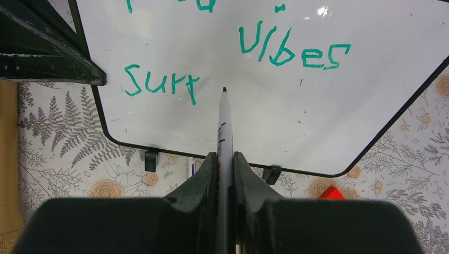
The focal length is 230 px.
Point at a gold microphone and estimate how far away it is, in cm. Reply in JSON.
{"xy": [11, 218], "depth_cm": 24.7}
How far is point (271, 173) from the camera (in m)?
0.286
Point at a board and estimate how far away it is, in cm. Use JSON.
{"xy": [322, 66], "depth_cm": 19.2}
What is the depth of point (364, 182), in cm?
33.4
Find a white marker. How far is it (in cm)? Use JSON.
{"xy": [225, 149], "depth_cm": 13.5}
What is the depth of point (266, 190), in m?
0.087
